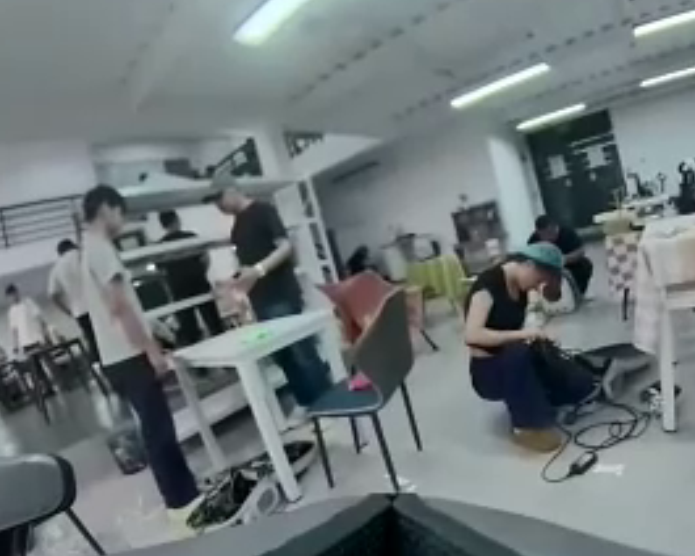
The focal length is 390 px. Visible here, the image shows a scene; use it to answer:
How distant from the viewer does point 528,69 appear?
364.8 centimetres

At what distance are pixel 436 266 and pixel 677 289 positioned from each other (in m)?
2.861

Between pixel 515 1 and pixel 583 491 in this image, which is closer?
pixel 583 491

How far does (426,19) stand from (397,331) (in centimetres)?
281.4

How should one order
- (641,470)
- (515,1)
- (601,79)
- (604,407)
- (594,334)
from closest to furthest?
(641,470)
(604,407)
(594,334)
(515,1)
(601,79)

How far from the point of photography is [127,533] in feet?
5.432

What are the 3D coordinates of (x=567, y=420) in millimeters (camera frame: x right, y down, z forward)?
(975, 638, 1540)

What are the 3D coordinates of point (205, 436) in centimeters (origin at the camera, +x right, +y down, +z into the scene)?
(-80.9, 87.8, 210.0)

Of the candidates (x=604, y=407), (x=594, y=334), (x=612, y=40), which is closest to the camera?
(x=604, y=407)

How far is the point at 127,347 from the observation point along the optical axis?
1.659m

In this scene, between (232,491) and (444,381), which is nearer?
(232,491)

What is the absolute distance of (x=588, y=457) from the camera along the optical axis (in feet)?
3.995

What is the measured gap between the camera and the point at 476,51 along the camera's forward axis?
3676mm

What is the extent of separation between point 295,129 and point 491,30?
2223 mm

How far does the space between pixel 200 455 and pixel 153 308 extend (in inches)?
40.16

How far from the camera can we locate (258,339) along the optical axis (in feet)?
5.796

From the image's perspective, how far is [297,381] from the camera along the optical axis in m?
2.363

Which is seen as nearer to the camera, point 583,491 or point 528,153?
point 583,491

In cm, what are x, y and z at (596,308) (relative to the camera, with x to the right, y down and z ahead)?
(206.8, 23.6, 291.6)

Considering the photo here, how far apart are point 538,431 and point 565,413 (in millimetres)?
254

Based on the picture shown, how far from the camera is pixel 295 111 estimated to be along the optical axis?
4135 mm

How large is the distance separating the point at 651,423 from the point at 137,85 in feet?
12.471

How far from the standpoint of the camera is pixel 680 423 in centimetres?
119.0
